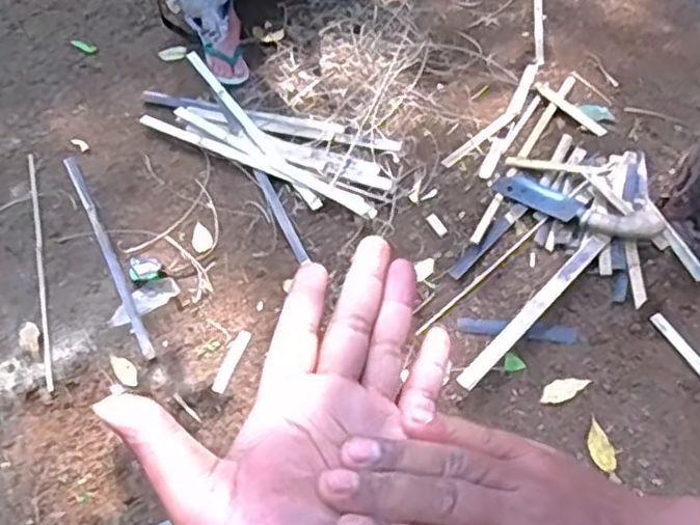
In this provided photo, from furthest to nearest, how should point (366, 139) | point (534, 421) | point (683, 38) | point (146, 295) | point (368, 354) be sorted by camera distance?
point (683, 38), point (366, 139), point (146, 295), point (534, 421), point (368, 354)

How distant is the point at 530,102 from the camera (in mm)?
1799

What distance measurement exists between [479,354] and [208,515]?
1211 millimetres

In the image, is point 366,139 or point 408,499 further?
point 366,139

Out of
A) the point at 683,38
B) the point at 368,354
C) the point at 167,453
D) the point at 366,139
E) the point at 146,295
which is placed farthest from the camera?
the point at 683,38

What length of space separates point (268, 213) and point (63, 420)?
643mm

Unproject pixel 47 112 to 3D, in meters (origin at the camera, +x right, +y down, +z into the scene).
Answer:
(-0.827, -0.410, 1.921)

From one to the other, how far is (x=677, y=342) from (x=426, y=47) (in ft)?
3.489

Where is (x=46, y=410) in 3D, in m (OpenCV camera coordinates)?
(-0.637, 0.311, 1.476)

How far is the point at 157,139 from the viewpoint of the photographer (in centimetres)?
184.9

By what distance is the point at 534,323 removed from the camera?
4.631 ft

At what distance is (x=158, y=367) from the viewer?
4.933ft

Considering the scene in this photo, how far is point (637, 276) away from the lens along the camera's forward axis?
142.6 cm

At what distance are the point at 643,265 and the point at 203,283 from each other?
3.117 ft

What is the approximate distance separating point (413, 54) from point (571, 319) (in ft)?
3.014

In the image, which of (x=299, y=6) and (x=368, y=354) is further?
(x=299, y=6)

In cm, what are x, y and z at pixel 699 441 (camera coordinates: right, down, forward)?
(65.4, 33.5, 131.6)

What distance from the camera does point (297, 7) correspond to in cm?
207.5

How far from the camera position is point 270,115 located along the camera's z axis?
6.089ft

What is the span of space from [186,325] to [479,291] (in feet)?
2.121

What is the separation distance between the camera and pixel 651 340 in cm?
139.6

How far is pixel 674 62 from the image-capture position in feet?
6.174

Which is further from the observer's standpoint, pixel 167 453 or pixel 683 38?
pixel 683 38
